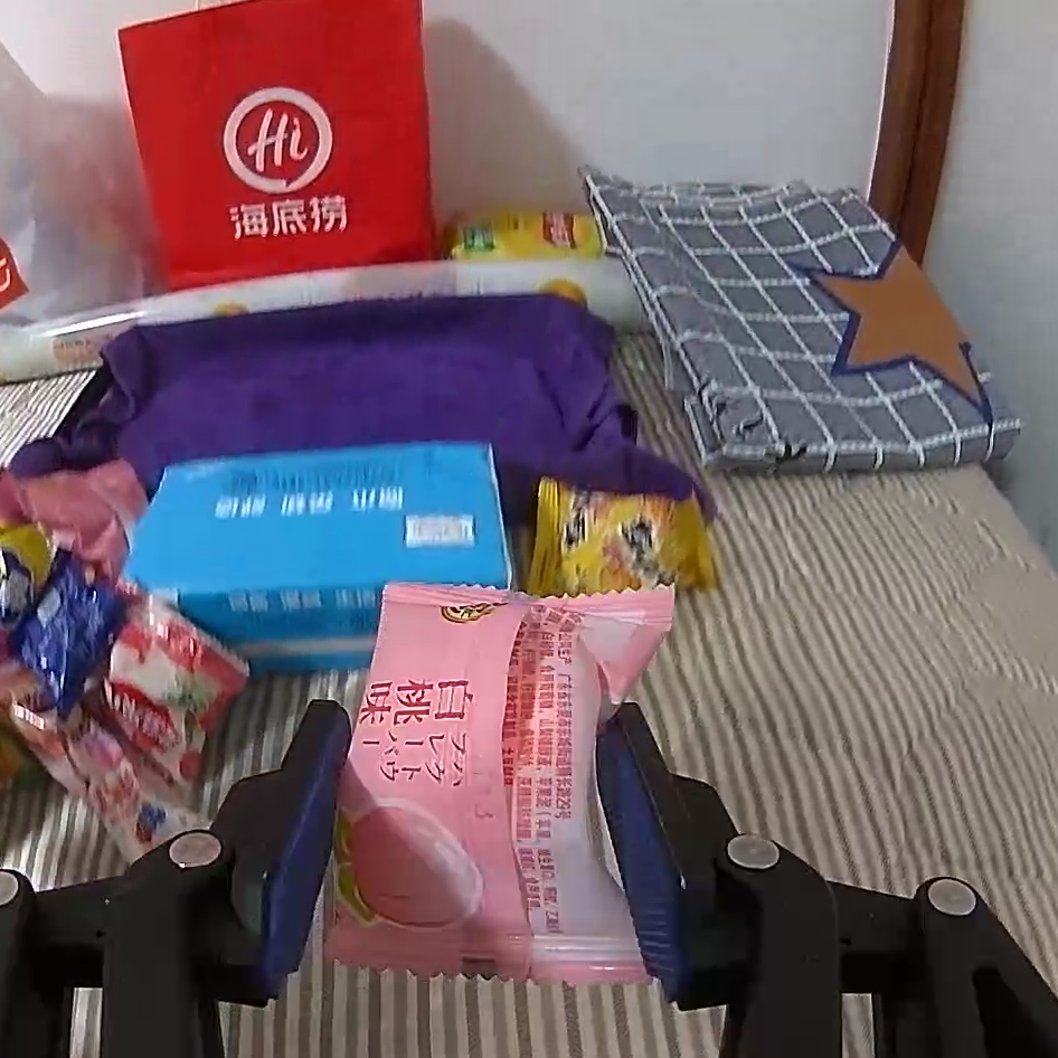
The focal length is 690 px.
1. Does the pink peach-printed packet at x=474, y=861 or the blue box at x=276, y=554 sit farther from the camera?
The blue box is further away.
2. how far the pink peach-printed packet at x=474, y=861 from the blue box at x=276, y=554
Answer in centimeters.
I'd say 18.3 cm.
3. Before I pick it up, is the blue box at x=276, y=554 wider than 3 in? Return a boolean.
True
